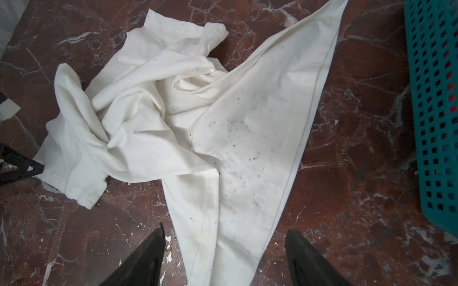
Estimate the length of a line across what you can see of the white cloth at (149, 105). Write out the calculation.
True size ≈ 40.2 cm
Edges: (55, 76), (302, 153)
Apparent size = √((302 − 55)² + (153 − 76)²) = 259 px
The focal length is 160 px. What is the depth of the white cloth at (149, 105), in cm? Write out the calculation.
Depth = focal length × true size / apparent size = 160 × 40.2 / 259 = 24.8 cm
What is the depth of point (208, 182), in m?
0.24
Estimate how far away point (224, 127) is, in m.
0.24
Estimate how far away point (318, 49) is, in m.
0.24
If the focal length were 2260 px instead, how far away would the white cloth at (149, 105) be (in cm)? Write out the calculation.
Depth = focal length × true size / apparent size = 2260 × 40.2 / 259 = 350.8 cm
